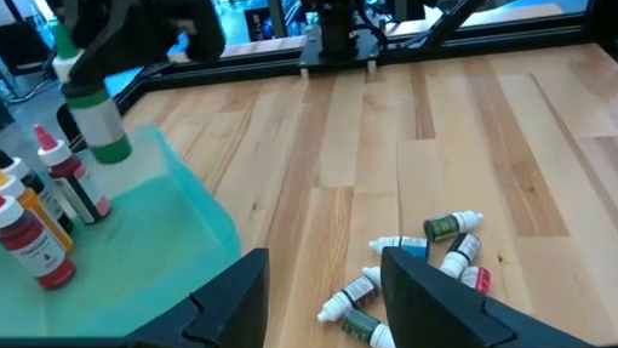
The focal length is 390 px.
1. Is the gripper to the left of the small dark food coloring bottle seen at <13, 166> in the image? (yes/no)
no
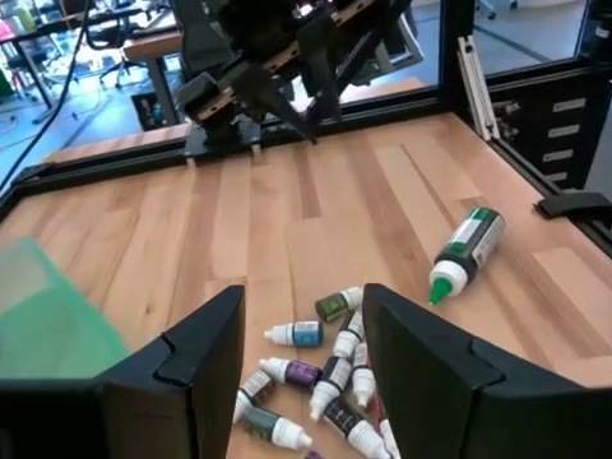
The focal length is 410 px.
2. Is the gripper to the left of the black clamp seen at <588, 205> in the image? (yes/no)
yes
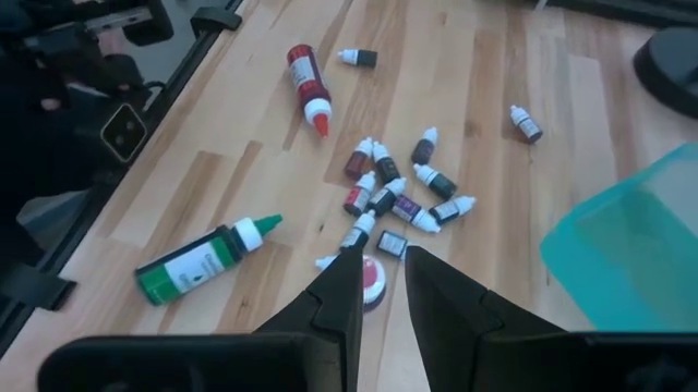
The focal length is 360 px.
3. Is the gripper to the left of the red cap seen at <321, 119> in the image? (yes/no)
no
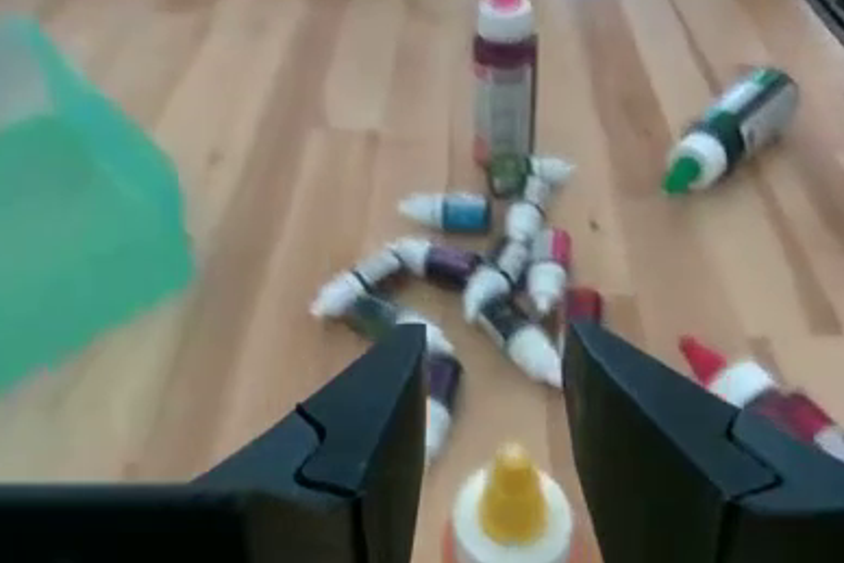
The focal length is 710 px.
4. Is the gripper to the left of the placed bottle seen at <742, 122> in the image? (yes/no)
yes
